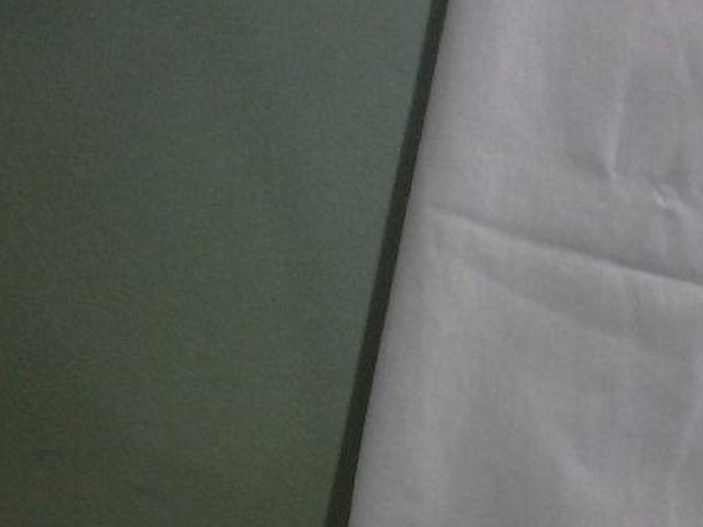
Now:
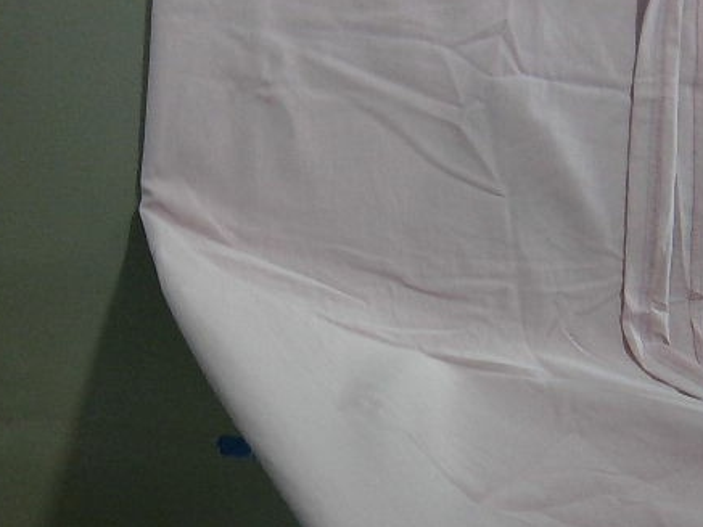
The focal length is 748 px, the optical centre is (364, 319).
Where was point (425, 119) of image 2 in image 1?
out of view
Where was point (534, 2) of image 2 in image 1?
out of view
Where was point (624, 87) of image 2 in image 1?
out of view
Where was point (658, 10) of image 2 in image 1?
out of view
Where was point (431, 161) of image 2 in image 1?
out of view
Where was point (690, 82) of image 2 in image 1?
out of view
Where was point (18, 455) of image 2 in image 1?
out of view
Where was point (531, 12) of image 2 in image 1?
out of view
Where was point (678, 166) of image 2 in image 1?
out of view
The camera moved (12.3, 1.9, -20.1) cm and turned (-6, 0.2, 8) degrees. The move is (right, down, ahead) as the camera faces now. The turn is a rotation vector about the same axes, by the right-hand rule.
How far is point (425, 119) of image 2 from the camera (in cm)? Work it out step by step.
In image 1: out of view, so can't triangulate
Depth ≈ 40.1 cm
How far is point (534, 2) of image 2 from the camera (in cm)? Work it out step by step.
In image 1: out of view, so can't triangulate
Depth ≈ 41.7 cm
